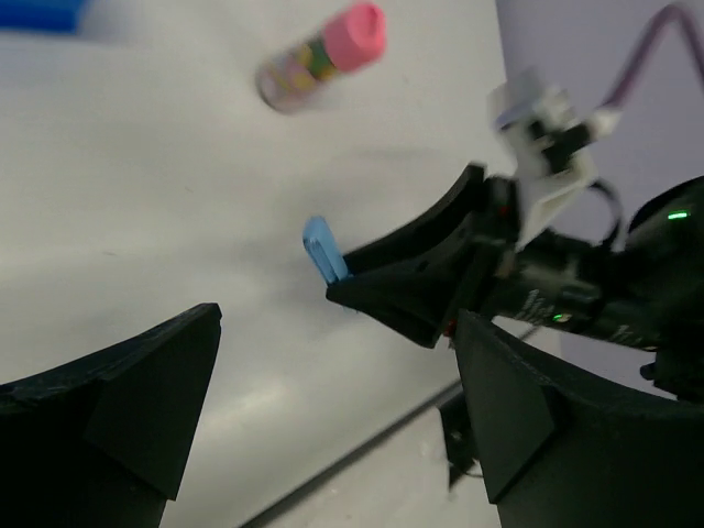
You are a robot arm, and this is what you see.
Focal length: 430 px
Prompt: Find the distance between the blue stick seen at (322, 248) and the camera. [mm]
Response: 283 millimetres.

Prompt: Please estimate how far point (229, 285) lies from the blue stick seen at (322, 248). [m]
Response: 0.118 metres.

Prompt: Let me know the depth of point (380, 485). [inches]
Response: 18.5 inches.

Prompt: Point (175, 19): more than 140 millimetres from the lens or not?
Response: Yes.

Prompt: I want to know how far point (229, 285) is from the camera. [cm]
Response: 36.1 centimetres.

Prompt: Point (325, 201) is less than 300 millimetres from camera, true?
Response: No.

